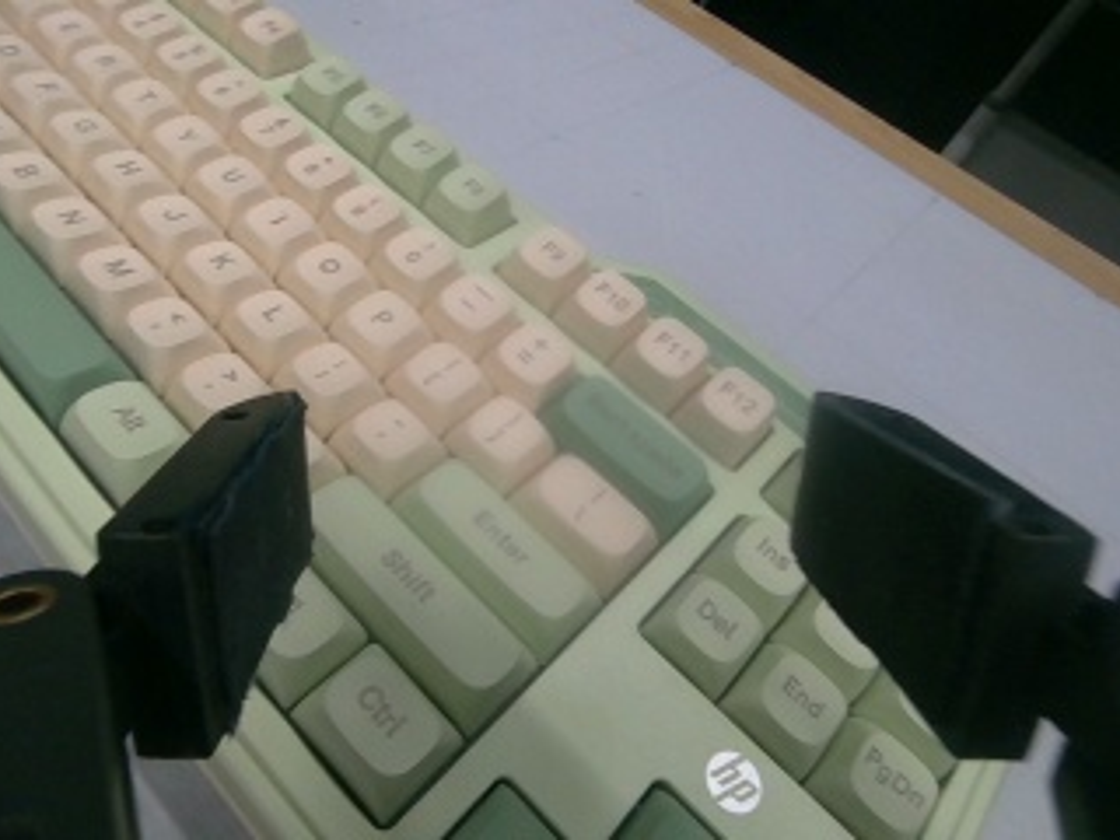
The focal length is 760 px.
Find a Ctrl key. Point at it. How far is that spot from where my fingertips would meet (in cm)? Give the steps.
Where the fingertips would meet: at (552, 464), depth ≈ 11.2 cm
Ctrl key: at (383, 736), depth ≈ 11.7 cm
Ahead = object depth − fingertip depth = 11.7 − 11.2 = 0.5 cm
Right of the fingertips ≈ -2.6 cm
Down from the fingertips ≈ 4.2 cm
Straight-line distance = √(ahead² + right² + down²) = √(0.5² + (-2.6)² + 4.2²) = 5.0 cm
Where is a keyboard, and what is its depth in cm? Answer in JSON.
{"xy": [145, 222], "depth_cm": 17.0}
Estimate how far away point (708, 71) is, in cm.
37.3
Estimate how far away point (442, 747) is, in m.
0.120
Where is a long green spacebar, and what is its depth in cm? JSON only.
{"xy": [36, 334], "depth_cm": 14.7}
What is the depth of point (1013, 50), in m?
1.301
